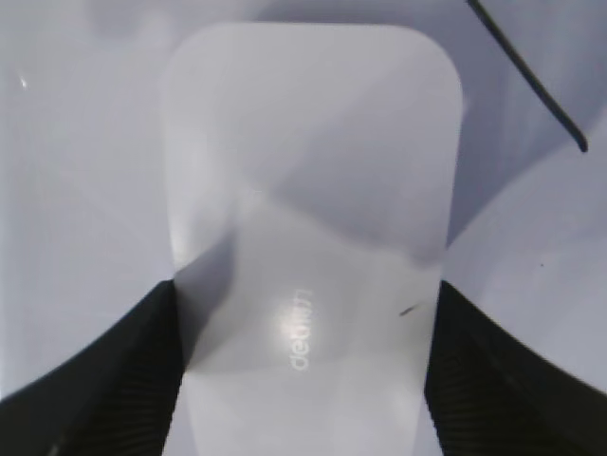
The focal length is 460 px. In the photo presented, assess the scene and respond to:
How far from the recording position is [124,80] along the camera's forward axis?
0.378 feet

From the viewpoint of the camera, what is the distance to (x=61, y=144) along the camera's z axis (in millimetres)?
121

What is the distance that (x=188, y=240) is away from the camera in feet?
0.339

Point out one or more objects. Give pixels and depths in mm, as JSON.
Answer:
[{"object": "eraser", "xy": [309, 190], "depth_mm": 95}, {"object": "black stroke", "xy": [530, 80], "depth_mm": 119}]

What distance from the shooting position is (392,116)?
89 mm

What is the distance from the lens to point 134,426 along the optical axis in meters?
0.082

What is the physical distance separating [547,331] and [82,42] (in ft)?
0.525

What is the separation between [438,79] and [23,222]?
0.115m

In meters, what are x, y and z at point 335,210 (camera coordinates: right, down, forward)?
(0.006, 0.000, 0.096)

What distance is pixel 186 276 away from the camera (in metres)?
0.107

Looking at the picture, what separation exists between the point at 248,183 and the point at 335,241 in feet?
0.071

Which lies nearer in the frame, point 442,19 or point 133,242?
point 442,19

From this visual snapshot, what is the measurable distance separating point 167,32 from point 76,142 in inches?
1.48

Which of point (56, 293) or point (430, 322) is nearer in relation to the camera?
point (430, 322)

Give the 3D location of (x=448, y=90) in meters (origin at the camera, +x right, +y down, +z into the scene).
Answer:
(0.027, -0.022, 0.087)

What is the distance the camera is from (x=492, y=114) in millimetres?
122

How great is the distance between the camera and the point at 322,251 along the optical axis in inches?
3.89

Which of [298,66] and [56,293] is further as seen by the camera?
[56,293]
